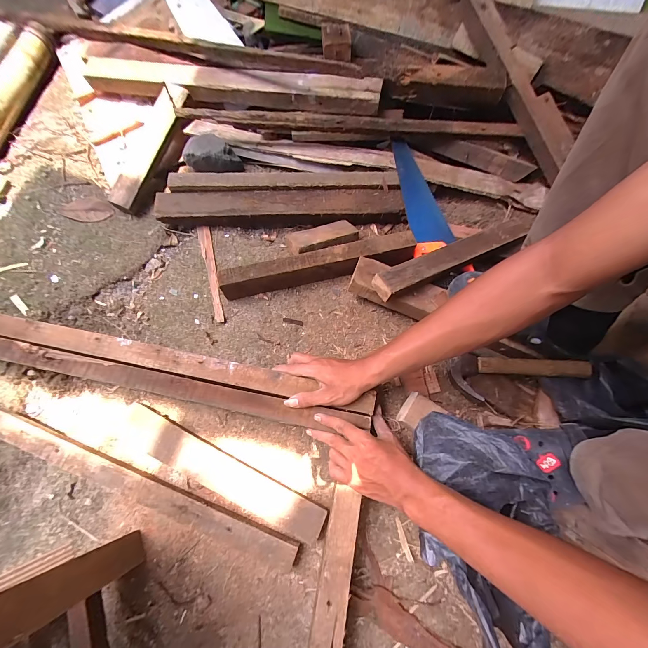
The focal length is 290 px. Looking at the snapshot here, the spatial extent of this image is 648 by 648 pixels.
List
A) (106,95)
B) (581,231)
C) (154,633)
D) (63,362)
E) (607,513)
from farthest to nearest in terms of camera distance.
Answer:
1. (106,95)
2. (63,362)
3. (154,633)
4. (607,513)
5. (581,231)

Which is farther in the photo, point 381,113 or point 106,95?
point 106,95

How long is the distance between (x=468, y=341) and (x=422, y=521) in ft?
0.724

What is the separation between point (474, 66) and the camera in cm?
64.2

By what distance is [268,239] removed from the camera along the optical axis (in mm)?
655

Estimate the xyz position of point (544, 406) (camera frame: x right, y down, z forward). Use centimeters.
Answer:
(38.0, 14.2, 49.6)

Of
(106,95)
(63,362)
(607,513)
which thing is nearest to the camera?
(607,513)

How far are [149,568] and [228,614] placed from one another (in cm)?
13.0

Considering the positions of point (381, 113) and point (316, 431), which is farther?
point (381, 113)

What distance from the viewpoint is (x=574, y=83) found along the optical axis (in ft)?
2.189

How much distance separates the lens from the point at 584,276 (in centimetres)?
26.9

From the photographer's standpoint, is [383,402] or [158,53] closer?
[383,402]

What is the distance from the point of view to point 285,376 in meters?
0.458

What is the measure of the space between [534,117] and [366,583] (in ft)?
3.113

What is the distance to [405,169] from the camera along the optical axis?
66.8 cm

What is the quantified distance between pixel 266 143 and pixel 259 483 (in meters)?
0.727

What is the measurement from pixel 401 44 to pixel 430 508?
3.155 feet

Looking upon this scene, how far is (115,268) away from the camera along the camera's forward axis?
2.017 feet

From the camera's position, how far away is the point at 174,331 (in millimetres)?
552

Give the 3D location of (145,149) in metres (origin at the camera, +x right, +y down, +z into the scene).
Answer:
(-0.425, -0.418, 0.686)

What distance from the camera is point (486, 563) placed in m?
0.275

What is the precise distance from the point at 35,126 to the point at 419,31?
1015 mm

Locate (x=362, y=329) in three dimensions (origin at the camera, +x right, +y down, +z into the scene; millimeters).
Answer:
(75, 11, 563)
